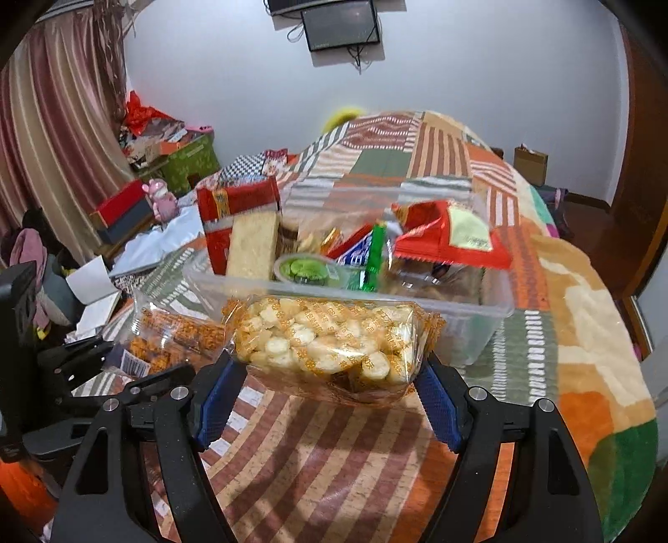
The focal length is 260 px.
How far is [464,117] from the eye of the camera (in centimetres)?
114.0

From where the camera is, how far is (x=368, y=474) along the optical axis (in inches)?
4.72

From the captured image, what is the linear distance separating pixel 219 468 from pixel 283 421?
0.061m

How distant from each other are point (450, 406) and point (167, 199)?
117.9cm

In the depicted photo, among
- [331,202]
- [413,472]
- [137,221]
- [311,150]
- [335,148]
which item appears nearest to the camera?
[413,472]

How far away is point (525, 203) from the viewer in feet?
1.160

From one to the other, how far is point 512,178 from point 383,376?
1.679 ft

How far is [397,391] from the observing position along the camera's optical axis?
86 mm

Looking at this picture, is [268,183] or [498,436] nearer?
[498,436]

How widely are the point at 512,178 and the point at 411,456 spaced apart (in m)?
0.507

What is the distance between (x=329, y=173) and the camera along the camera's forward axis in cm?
47.7

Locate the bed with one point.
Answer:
(584,318)

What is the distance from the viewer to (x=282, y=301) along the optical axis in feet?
0.334

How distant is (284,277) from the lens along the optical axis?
0.189m

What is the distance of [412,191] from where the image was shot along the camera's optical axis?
0.385 meters

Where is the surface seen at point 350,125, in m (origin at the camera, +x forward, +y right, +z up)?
(0.607, 0.065, 0.406)

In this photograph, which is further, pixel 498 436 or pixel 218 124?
pixel 218 124

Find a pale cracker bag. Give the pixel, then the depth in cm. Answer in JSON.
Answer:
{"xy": [330, 345], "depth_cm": 8.7}

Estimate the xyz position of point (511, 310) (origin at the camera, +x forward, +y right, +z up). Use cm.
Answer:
(12.2, 10.8, -1.9)
